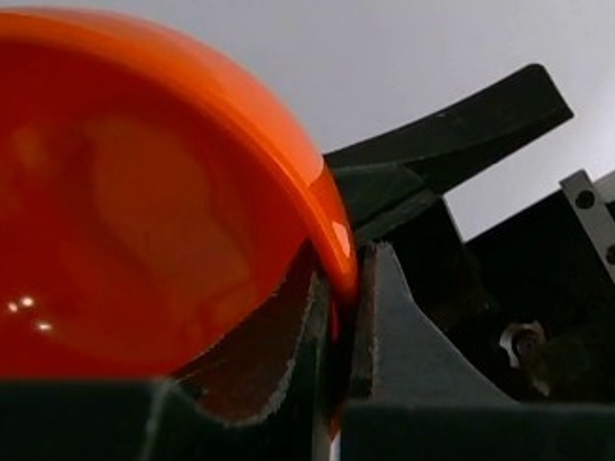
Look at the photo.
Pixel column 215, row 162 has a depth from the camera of 0.170 m.
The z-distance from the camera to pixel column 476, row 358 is 0.231 m.
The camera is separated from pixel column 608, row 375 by 0.195 m.
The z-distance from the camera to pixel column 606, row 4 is 0.667 m.
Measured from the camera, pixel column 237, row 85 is 0.123 m away.
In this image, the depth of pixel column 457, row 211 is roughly 0.710 m.
